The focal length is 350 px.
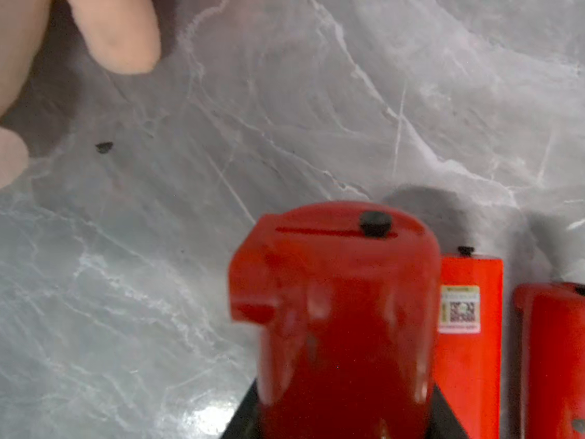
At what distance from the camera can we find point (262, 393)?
0.232 ft

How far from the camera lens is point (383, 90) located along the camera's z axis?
14.0cm

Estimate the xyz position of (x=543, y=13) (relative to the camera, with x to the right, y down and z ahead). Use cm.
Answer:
(11.2, -8.6, 13.3)

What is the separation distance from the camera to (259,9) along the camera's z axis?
0.140 meters

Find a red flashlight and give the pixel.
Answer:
(340,310)

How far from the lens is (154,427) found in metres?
0.155

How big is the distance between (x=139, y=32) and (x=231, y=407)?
137mm

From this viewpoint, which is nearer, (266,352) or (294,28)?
(266,352)

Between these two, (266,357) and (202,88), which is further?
(202,88)

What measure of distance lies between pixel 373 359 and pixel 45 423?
15.2cm

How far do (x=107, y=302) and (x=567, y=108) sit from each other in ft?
0.684

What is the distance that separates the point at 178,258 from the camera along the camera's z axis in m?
0.149

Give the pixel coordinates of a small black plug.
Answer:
(376, 223)

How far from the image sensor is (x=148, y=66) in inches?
5.30

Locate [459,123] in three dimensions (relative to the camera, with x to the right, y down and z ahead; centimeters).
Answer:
(7.3, -3.9, 13.9)

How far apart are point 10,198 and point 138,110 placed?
5.6 centimetres

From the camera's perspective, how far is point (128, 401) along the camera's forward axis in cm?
15.5

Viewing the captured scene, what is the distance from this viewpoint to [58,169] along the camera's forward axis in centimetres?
14.9
